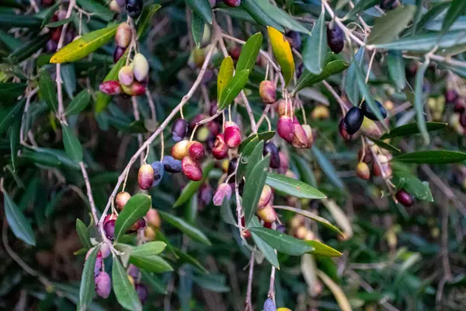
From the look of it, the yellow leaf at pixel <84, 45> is 483 mm from the camera.
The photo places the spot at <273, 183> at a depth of 438 mm.
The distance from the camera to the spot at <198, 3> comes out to 448 mm.
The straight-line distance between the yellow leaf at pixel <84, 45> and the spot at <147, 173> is 98 mm.
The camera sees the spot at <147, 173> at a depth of 444 mm.
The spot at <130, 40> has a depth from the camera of 493 mm.
